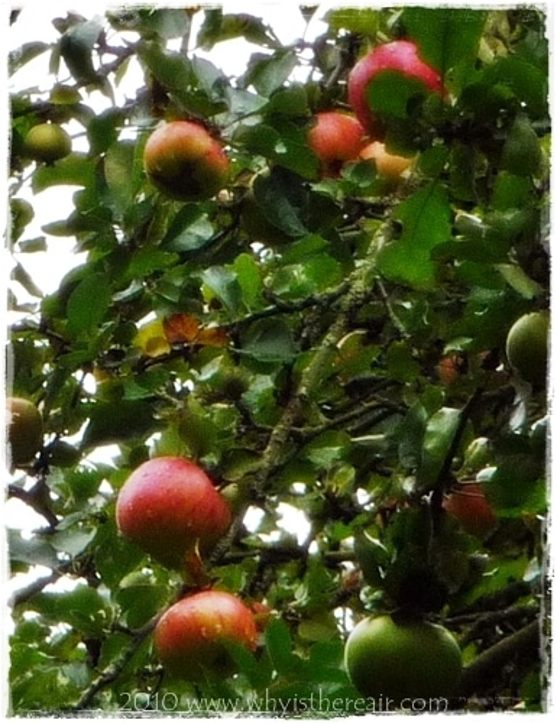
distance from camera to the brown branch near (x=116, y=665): 4 ft
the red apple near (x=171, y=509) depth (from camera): 4 ft
